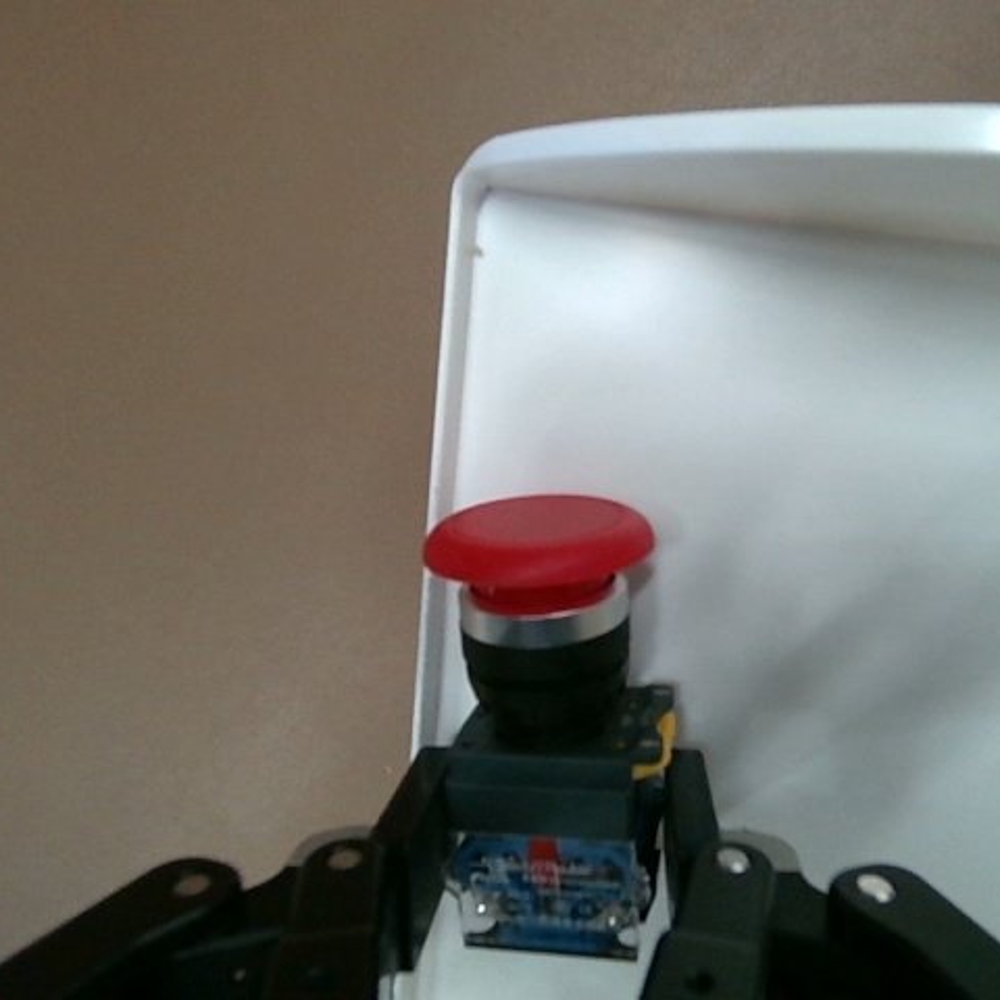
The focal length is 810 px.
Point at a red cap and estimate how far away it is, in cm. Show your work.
Pixel: (532, 553)
Endpoints: (426, 562), (652, 546)
Span in the image = sqrt((652 - 426)^2 + (562 - 546)^2) = 227 px
True span: about 3.8 cm
Distance from the camera = focal length * true span / span in the image = 810 * 3.8 / 227 = 13.6 cm
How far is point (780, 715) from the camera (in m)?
0.17
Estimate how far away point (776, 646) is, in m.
0.16
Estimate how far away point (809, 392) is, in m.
0.15
